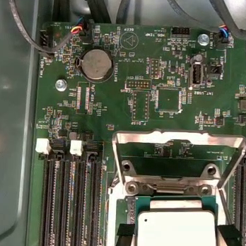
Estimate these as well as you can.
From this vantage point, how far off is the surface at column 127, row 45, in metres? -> Its depth is about 0.190 m.
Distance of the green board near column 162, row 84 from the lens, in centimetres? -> 18.6 cm.
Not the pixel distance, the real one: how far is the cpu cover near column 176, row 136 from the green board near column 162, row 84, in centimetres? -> Straight line: 3.6 cm.
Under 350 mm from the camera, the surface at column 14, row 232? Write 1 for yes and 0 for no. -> 1
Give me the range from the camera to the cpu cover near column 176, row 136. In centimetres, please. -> It's roughly 18.0 cm from the lens.
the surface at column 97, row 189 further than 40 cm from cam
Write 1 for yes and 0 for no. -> 0
